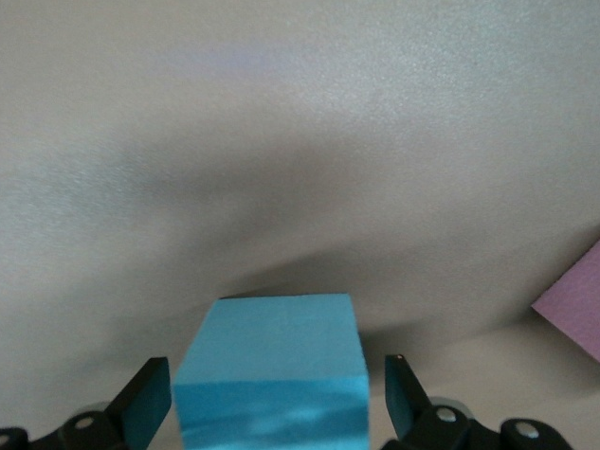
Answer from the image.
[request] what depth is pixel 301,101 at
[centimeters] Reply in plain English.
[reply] From the lens, pixel 301,101 is about 14.4 cm away.
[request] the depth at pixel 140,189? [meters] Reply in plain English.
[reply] Along the camera's viewing axis, pixel 140,189 is 0.155 m out.
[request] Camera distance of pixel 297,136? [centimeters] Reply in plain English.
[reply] Looking through the camera, pixel 297,136 is about 14.7 cm away.
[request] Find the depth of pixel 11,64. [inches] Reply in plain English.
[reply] The estimated depth of pixel 11,64 from the camera is 5.7 in.
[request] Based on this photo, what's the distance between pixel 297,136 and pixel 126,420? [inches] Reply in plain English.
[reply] Pixel 297,136 and pixel 126,420 sit about 4.5 in from each other.
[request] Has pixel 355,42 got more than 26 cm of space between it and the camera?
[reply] Nope.
